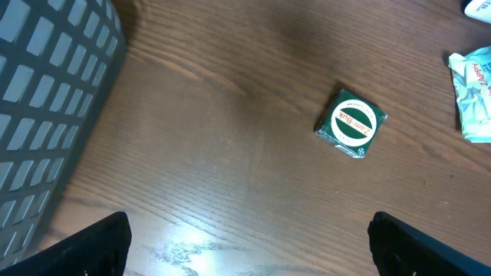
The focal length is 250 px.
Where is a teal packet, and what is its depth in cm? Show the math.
Position in the image: (469, 66)
Edge pixels: (469, 54), (469, 140)
Apparent size = 140 - 54 = 86 px
True size ≈ 11.4 cm
Distance from the camera = focal length × true size / apparent size = 250 × 11.4 / 86 = 33.1 cm
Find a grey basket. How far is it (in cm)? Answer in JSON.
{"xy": [62, 38], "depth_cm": 19.1}
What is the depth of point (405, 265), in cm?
7.5
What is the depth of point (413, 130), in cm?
32.7
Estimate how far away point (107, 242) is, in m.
0.08
